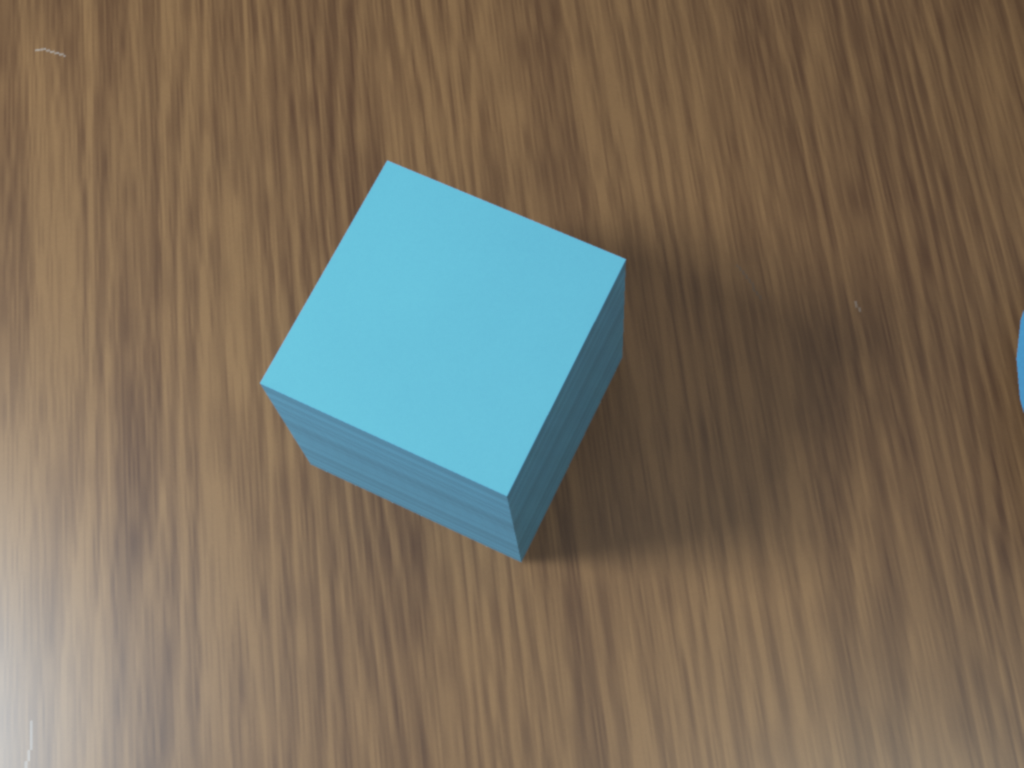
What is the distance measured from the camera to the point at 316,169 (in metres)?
0.340

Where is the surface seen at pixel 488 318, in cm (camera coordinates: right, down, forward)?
(-0.4, -1.2, 27.0)

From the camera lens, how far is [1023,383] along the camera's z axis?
0.949ft

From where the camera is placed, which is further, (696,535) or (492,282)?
(696,535)

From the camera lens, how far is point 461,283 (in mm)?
273

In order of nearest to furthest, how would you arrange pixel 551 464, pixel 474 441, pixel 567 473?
pixel 474 441, pixel 551 464, pixel 567 473

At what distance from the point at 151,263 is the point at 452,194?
89 millimetres

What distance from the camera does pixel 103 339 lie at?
32.8 cm

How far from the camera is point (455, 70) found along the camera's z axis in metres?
0.347

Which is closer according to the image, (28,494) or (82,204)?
(28,494)

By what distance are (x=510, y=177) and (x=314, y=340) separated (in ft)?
0.277

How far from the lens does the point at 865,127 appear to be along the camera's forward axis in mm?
335

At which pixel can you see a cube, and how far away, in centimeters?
[452,358], 26.8 centimeters

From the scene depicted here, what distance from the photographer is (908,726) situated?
0.290 m

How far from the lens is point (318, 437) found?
0.287 meters

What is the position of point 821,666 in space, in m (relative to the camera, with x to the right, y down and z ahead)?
(0.062, 0.056, 0.294)

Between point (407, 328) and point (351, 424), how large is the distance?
2.1 centimetres

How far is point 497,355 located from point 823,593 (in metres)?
0.087
